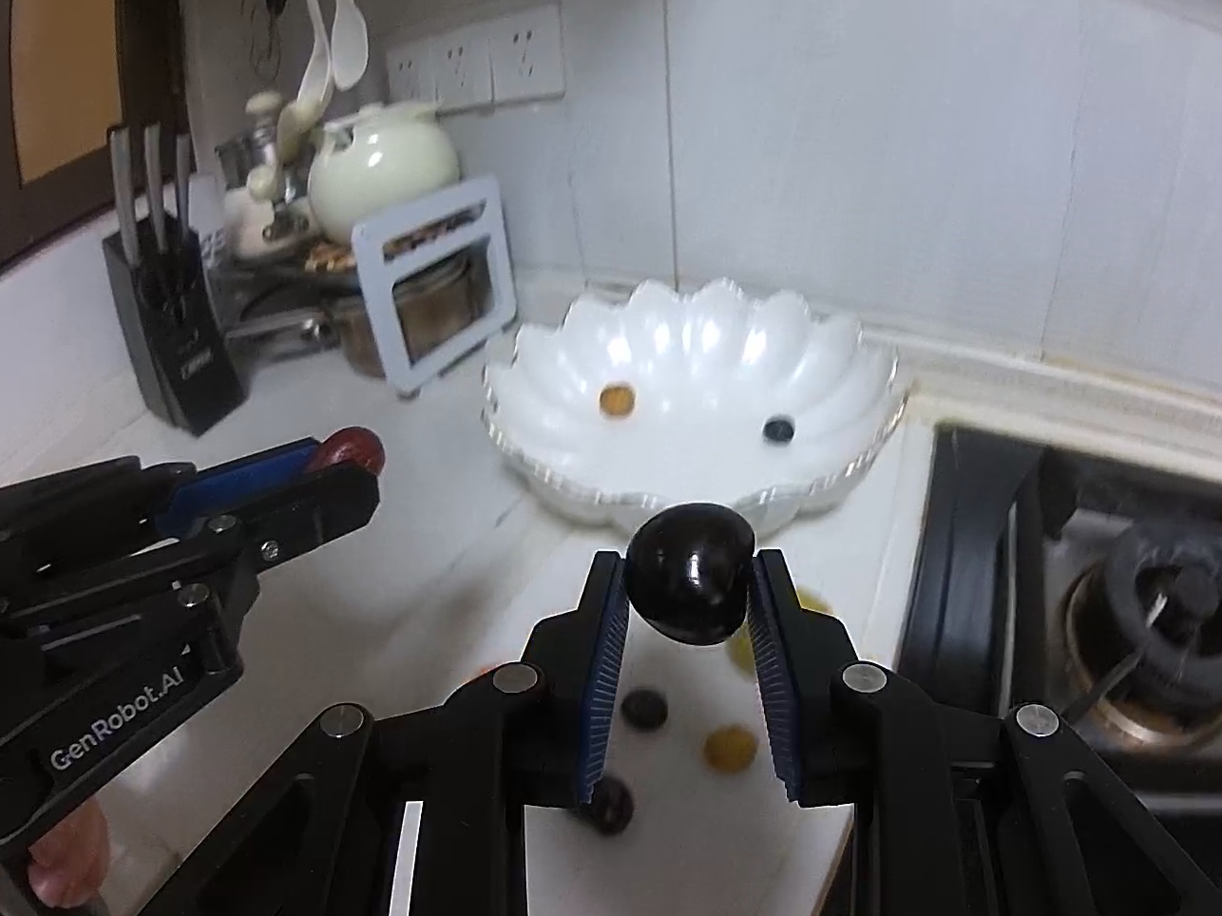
If the dark cherry at pixel (691, 555) were moved to the other side of the black gas stove at pixel (1140, 624), which way would it travel in the picture, left or right?
A. right B. left
A
Which has less clearance from the photo's bottom edge, the dark cherry at pixel (691, 555) or the knife block at pixel (200, 384)?
A. the knife block B. the dark cherry
B
In top-left-origin pixel coordinates, would checking whether the y of the dark cherry at pixel (691, 555) exceeds the y of the knife block at pixel (200, 384) return true?
A. yes B. no
A
For a person facing the camera, which one is on their left, the dark round fruit at pixel (643, 705) or the black gas stove at pixel (1140, 624)?
A. the black gas stove B. the dark round fruit
A
If this photo were flipped top-to-bottom, on which side of centre would the knife block at pixel (200, 384) be: right or left?
A. left B. right
A
Does the knife block at pixel (200, 384) fail to be farther from the camera than the black gas stove at pixel (1140, 624)?
A. no B. yes
A
